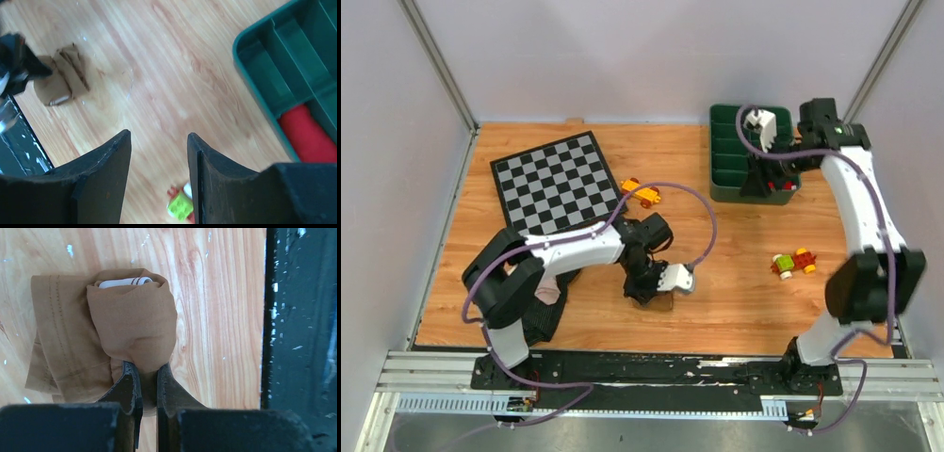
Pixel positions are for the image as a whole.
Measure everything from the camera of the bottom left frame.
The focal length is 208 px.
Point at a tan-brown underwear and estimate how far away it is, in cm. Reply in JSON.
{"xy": [133, 318], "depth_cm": 11.4}
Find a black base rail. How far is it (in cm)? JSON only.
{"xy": [310, 318], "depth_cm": 18.8}
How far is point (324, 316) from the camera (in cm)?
19.0
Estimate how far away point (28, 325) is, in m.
0.15
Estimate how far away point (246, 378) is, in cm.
20.4
